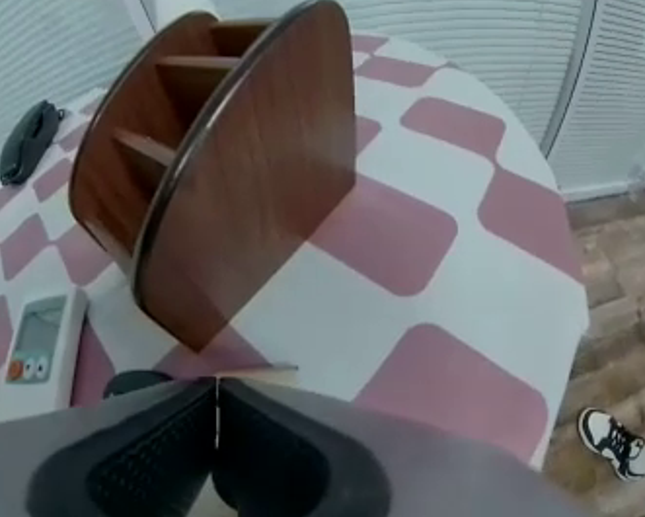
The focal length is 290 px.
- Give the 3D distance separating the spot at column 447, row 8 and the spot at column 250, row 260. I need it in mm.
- 712 millimeters
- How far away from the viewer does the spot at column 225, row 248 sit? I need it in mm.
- 121 millimeters
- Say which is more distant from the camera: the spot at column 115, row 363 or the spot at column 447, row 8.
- The spot at column 447, row 8
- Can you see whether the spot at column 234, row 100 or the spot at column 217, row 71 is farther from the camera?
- The spot at column 217, row 71
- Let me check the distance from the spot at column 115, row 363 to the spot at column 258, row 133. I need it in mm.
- 152 millimeters
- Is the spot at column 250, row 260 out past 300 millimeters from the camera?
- No
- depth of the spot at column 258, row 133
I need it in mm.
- 103 millimeters
